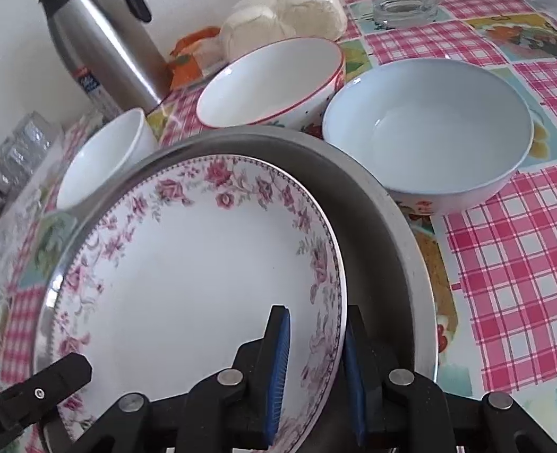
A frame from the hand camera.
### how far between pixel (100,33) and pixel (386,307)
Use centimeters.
Roughly 45.0 centimeters.

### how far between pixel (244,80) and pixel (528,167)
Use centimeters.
Roughly 22.5 centimeters.

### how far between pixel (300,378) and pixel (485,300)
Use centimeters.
Roughly 10.0 centimeters.

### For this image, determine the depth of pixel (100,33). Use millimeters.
Roughly 327 millimeters.

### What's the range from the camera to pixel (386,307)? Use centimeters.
Roughly 10.6 centimeters.

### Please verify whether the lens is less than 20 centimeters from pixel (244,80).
No.

